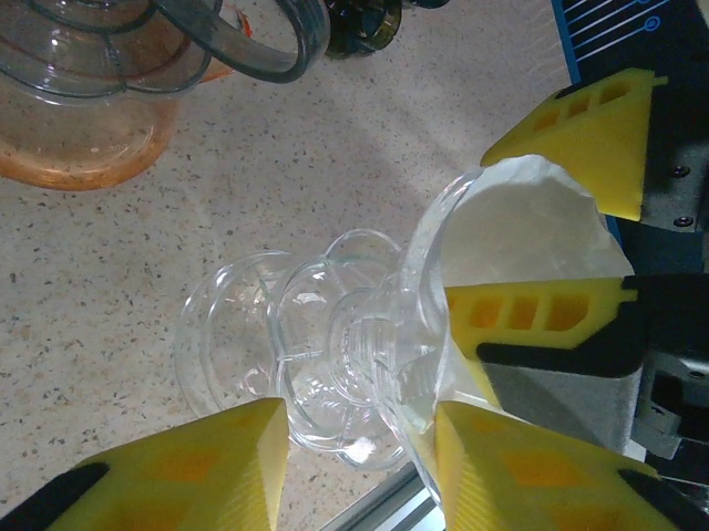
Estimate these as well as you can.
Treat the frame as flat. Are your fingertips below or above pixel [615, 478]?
above
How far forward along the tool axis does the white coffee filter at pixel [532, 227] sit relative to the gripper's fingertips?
6 cm
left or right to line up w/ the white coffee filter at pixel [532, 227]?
right
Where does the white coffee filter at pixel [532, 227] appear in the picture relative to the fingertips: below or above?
above
